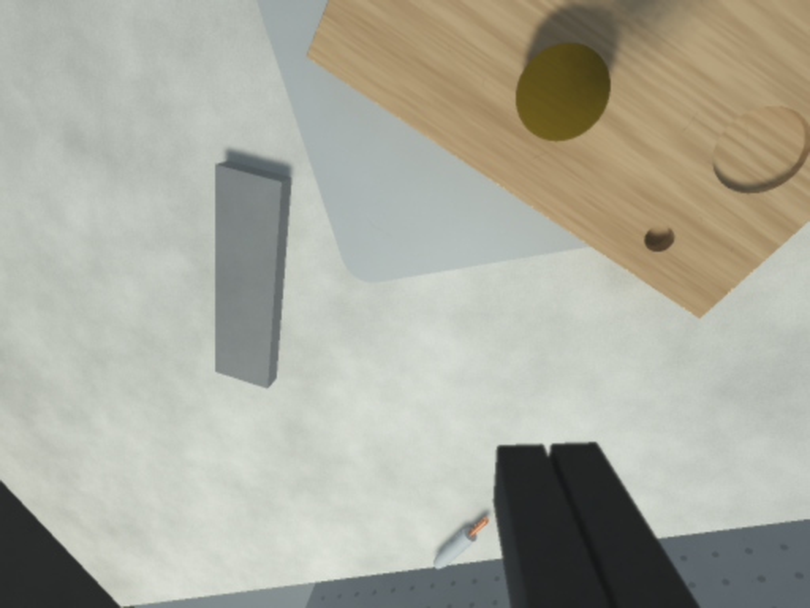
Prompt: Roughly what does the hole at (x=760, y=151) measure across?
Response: approx. 29 millimetres

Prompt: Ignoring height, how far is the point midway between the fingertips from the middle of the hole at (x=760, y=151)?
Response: approx. 79 millimetres

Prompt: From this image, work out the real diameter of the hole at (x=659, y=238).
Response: approx. 11 millimetres

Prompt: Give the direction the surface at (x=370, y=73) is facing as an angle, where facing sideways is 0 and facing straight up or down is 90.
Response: approx. 90 deg

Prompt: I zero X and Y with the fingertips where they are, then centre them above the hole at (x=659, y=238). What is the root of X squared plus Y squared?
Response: approx. 45 millimetres

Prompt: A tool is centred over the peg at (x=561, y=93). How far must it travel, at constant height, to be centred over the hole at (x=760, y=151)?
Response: approx. 71 millimetres

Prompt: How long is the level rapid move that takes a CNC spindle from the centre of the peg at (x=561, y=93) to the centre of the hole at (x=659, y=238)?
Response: approx. 67 millimetres

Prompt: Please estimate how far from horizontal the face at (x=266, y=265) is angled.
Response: approx. 1 deg

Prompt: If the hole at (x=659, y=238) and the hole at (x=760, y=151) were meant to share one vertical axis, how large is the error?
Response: approx. 41 millimetres

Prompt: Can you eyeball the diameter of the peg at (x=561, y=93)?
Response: approx. 29 millimetres

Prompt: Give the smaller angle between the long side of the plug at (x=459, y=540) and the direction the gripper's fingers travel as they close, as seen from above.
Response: approx. 59 deg

